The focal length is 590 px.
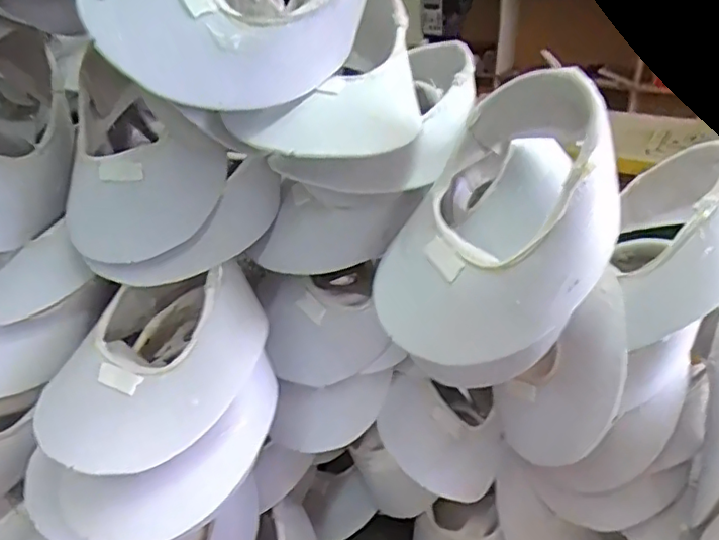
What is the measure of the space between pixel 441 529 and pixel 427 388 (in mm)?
112

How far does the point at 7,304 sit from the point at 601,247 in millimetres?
336

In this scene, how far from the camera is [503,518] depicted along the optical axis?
44.1 centimetres

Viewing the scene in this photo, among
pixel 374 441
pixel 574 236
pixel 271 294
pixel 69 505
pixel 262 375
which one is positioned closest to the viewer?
pixel 574 236

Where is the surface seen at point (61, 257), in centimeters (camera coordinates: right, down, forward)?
(-18.0, -0.8, 35.4)

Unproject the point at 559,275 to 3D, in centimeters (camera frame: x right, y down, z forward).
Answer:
(9.3, 0.3, 27.2)

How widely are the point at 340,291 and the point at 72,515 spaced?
0.203 m

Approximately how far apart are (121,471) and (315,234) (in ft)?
0.553

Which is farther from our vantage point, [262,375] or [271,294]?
[271,294]

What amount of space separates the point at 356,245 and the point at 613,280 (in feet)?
0.505

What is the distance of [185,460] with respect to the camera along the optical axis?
0.313 metres

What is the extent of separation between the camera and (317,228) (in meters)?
0.362

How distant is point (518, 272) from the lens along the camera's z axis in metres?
0.275

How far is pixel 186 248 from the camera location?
0.341 meters

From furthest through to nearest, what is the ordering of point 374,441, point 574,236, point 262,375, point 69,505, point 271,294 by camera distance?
point 374,441
point 271,294
point 262,375
point 69,505
point 574,236

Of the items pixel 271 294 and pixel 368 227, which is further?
pixel 271 294

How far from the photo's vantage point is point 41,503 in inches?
13.33

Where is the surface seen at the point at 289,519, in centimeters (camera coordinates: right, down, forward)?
(-5.3, 18.8, 44.4)

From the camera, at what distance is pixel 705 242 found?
12.65 inches

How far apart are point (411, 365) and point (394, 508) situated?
14.4 centimetres

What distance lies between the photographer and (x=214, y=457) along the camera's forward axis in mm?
324

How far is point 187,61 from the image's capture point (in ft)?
1.696

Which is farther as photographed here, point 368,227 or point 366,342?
point 366,342
